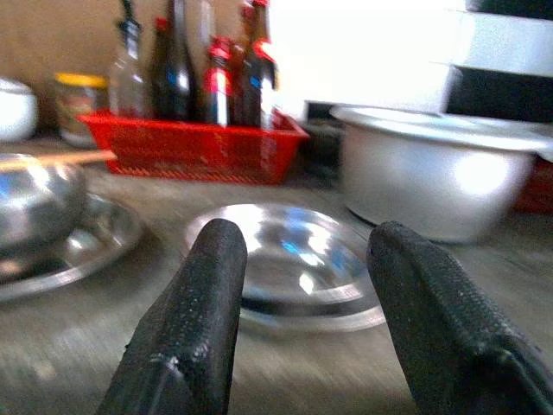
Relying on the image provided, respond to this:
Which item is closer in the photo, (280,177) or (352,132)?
(352,132)

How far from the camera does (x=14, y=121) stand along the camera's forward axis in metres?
0.590

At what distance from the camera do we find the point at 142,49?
1.648ft

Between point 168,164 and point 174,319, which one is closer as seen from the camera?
point 174,319

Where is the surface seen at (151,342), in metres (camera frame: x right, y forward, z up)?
(-0.021, 0.058, -0.023)

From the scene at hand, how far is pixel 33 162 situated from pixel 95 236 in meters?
0.075

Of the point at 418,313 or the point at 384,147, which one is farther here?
the point at 384,147

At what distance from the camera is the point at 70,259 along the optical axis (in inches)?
9.95

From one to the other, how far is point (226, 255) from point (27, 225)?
0.663ft

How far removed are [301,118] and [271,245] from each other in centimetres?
47.1

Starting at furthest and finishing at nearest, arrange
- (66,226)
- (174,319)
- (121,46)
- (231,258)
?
(121,46) > (66,226) > (231,258) > (174,319)

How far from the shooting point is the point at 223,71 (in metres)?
0.505

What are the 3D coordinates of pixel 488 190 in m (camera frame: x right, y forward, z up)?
(0.219, 0.359, 0.013)

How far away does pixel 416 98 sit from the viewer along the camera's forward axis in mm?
741

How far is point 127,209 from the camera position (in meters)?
0.321

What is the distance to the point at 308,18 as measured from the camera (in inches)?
26.45

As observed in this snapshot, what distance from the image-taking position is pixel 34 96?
2.205 ft

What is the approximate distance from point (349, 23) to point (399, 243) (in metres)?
0.709

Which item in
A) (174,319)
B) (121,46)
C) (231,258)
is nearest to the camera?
(174,319)

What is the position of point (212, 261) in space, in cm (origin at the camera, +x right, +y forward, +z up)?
(-1.4, 7.5, -1.3)

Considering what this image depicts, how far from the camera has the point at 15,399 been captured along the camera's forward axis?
0.578ft

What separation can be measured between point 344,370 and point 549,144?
30.8 centimetres

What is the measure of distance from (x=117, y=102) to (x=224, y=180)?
18.8cm
